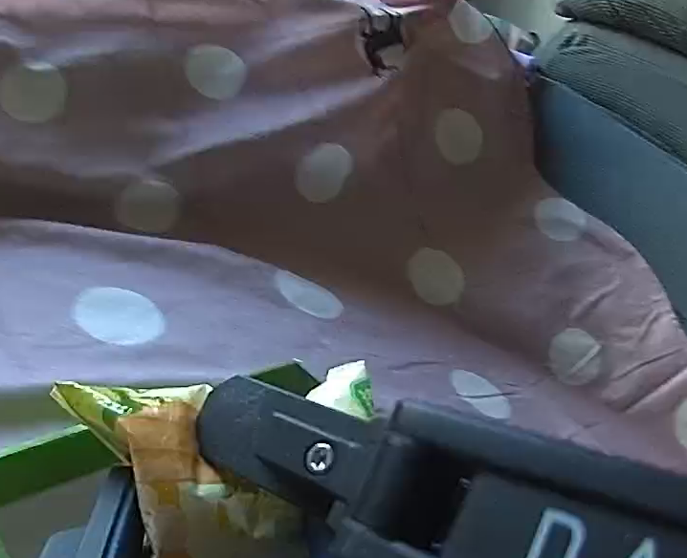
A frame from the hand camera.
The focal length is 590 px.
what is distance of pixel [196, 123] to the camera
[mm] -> Roughly 577 mm.
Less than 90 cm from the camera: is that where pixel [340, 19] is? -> yes
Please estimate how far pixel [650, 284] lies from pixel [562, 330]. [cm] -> Around 13 cm, point to point.
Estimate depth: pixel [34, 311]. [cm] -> 39 cm, roughly.
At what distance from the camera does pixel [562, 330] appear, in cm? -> 68 cm or so.
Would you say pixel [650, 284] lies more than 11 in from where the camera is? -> yes
